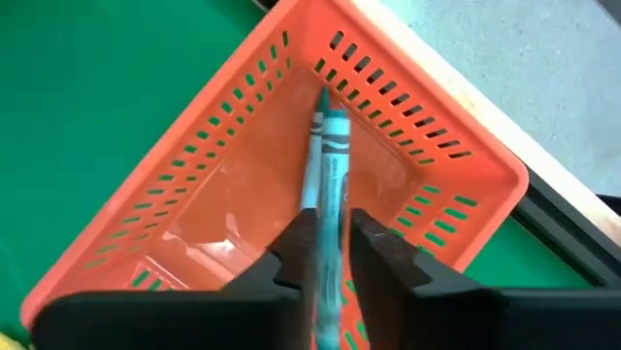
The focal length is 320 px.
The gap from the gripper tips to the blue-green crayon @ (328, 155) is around 1.0 in.
